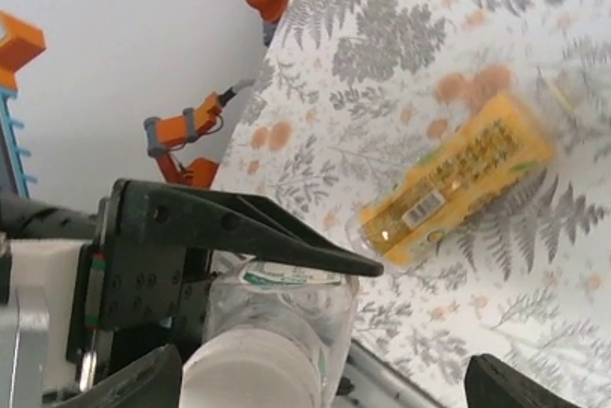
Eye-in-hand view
Which half, bottom or top, does the orange-yellow bottle located at <455, 184> occupy after the frame is given a three-quarter turn clockwise?
Top
If you covered the left half of this photo with your hand, would most of the orange-yellow bottle located at <455, 184> still be visible?
Yes
